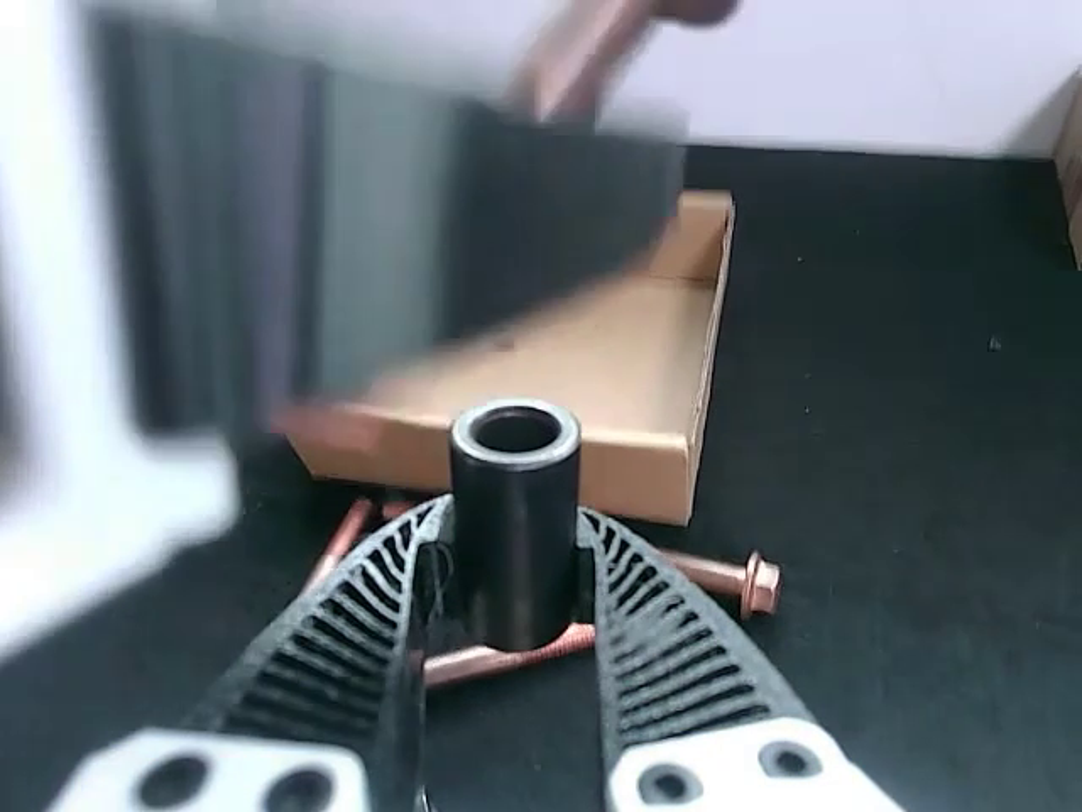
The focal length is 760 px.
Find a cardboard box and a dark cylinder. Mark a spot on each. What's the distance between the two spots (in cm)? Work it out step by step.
Cardboard box: at (621, 354), depth: about 34.5 cm
Dark cylinder: at (497, 489), depth: about 10.8 cm
Gap across the image: about 5.5 cm
Depth gap = 34.5 - 10.8 = 23.7 cm
Distance = sqrt(gap across the image^2 + depth gap^2) = sqrt(5.5^2 + 23.7^2) = 24.3 cm
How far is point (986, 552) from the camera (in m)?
0.26
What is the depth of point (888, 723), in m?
0.22
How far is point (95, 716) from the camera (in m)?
0.25
